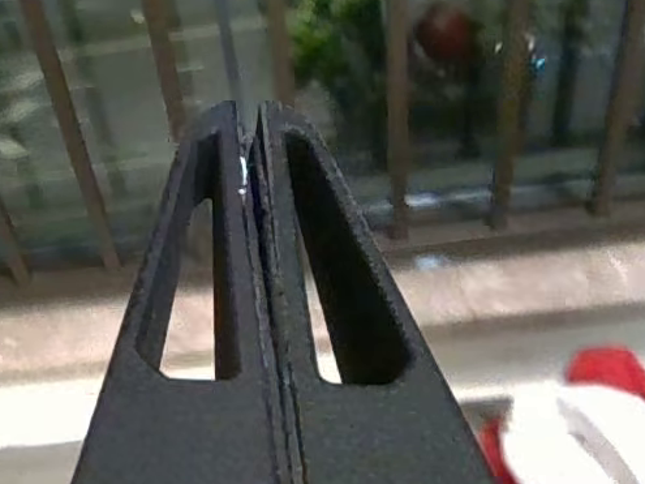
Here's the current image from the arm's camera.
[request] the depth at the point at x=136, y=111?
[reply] Approximately 41.1 in
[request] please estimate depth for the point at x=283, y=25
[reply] Approximately 38.2 in
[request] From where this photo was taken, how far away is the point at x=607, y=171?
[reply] Approximately 46.8 in
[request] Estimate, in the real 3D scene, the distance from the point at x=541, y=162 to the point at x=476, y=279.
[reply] Approximately 7.1 in
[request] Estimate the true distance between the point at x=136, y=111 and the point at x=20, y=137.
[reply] Approximately 6.3 in
